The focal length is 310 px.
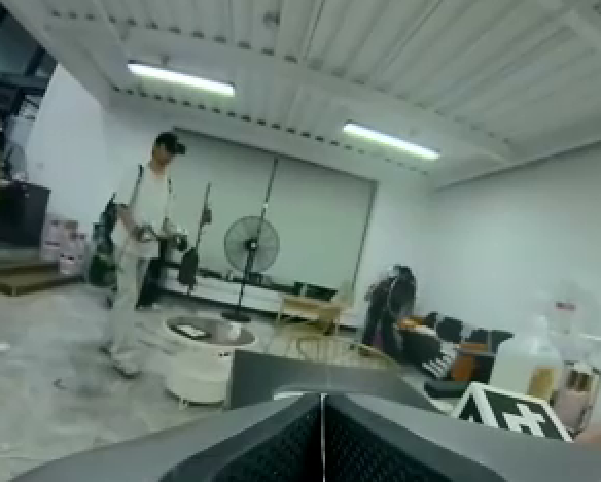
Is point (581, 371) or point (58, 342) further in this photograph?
point (58, 342)

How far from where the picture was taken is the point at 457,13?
177.8 centimetres

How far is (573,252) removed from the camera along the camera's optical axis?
7.978ft

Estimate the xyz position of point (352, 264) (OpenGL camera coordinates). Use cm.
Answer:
(82.3, -37.3, -481.9)

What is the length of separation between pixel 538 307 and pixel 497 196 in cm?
164.2

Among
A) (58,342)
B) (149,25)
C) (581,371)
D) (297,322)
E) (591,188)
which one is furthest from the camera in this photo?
(297,322)

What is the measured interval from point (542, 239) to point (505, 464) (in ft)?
12.384

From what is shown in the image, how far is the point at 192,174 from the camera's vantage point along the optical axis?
462.7cm

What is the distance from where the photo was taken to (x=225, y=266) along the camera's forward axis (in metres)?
4.618

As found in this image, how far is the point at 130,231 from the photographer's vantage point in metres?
1.960

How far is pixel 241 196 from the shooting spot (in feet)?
15.434

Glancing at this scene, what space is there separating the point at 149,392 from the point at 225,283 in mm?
2574

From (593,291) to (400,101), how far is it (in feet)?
8.782

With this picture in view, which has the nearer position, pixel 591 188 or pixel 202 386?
pixel 202 386

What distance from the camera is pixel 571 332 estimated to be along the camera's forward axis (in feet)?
7.062

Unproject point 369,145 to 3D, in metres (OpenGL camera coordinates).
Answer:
(1.057, 1.484, -4.622)

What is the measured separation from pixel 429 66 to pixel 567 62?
1.173 m

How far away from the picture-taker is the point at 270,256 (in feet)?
14.247

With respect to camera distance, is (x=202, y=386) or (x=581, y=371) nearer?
(x=581, y=371)

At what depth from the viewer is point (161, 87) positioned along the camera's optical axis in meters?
4.071

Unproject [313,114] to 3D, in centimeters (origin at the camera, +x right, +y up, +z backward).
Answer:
(17.4, 172.3, -405.5)

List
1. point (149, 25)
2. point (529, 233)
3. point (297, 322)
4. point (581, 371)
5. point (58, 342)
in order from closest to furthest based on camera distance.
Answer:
point (581, 371)
point (58, 342)
point (149, 25)
point (529, 233)
point (297, 322)

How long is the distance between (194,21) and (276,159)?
2460 mm
